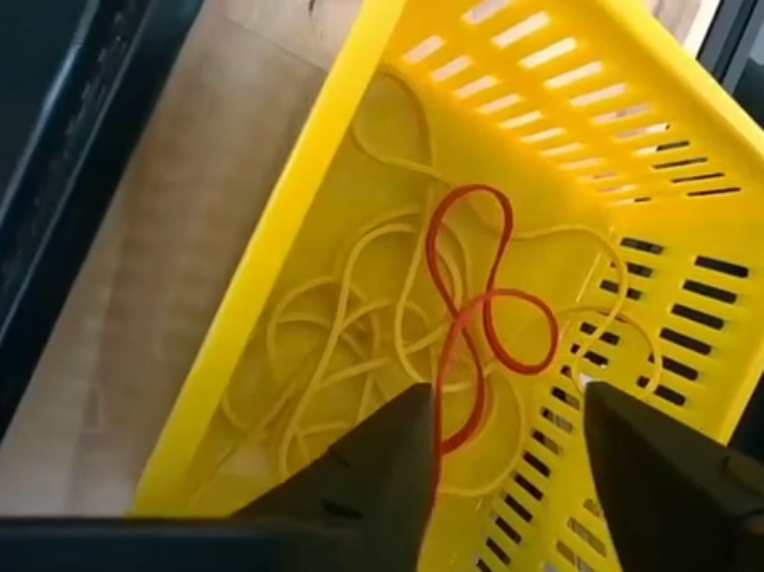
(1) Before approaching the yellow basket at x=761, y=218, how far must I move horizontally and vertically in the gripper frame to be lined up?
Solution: right 2.3 inches, then up 1.3 inches
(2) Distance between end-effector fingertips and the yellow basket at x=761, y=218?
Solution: about 2.8 inches
